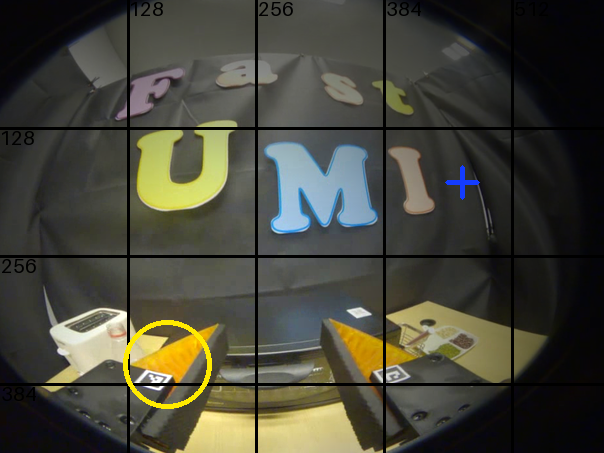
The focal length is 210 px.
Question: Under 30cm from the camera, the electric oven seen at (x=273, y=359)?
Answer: Yep.

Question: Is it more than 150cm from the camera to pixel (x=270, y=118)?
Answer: Nope.

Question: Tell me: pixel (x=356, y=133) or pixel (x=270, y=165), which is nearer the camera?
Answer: pixel (x=270, y=165)

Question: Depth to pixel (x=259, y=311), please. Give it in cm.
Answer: 36.2

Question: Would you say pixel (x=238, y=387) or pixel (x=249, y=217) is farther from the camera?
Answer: pixel (x=249, y=217)

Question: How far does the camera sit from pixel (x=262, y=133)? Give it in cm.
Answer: 63.1

